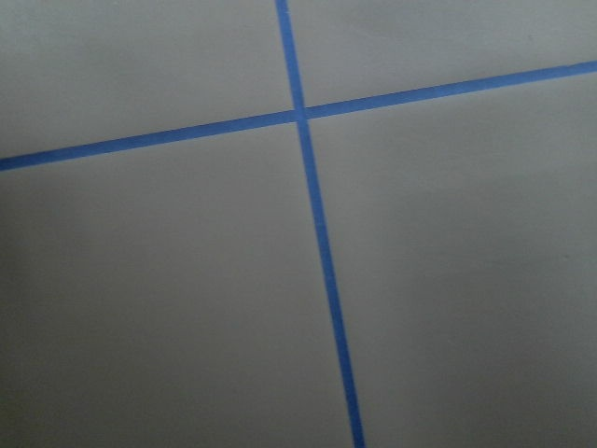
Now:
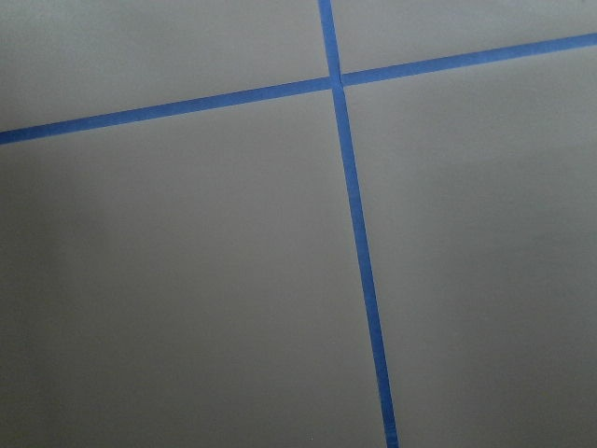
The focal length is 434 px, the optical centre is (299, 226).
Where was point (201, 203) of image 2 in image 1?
[171, 232]
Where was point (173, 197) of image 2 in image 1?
[142, 227]
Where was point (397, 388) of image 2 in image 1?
[365, 411]
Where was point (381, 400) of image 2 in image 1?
[350, 423]
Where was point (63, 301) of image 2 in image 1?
[33, 331]
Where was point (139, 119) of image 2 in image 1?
[109, 151]
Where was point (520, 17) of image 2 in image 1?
[473, 53]
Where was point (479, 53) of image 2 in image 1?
[436, 88]
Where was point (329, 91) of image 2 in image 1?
[294, 123]
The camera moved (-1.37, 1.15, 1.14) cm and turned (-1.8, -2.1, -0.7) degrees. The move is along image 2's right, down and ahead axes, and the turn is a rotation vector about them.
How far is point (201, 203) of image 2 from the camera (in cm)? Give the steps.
Same point in image 1: (171, 232)
Lens distortion: small
Corrected for the turn = (171, 232) rotated by (1.8, 2.1, 0.7) degrees = (188, 217)
Disparity in y = 217 - 203 = 14 px
Pixels from centre = 217 - 226 = -9 px
Depth = (focal length * move down - pixels from centre * move ahead) / disparity = (434 * 1.15 - (-9) * 1.14) / 14 = (499.1 - (-10.26)) / 14 = 509.36 / 14 = 36.4 cm
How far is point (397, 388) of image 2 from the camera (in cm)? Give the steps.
Same point in image 1: (365, 411)
Lens distortion: small
Corrected for the turn = (365, 411) rotated by (1.8, 2.1, 0.7) degrees = (378, 397)
Disparity in x = 378 - 397 = -19 px
Pixels from centre = 378 - 299 = 79 px
Depth = (focal length * move right - pixels from centre * move ahead) / disparity = (434 * (-1.37) - 79 * 1.14) / (-19) = (-594.58 - 90.06) / (-19) = -684.64 / (-19) = 36.0 cm
